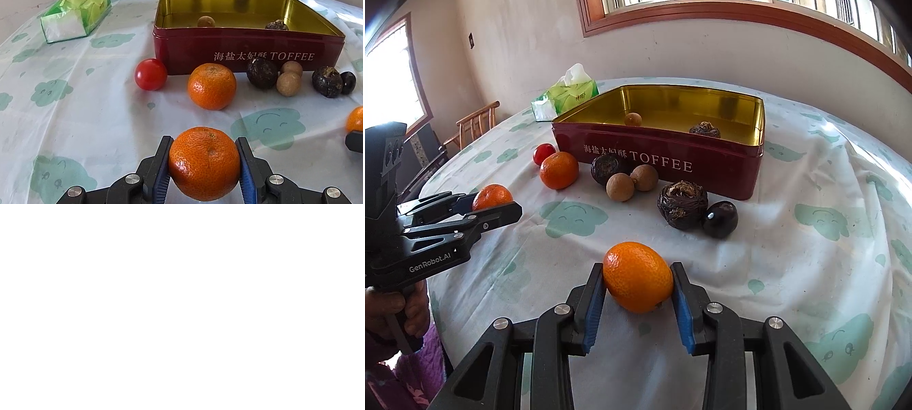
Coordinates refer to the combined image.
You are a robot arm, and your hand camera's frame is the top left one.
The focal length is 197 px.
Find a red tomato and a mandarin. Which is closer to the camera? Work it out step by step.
Red tomato: pixel (150, 74), depth ~ 17.1 cm
Mandarin: pixel (204, 163), depth ~ 8.9 cm
Comparison: 8.9 < 17.1
Closer to the camera: mandarin
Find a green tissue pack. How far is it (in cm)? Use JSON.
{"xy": [78, 14], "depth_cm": 24.8}
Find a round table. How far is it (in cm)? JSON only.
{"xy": [42, 117], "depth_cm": 14.9}
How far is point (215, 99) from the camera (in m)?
0.16
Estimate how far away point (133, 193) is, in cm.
7.2
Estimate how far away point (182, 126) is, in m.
0.15
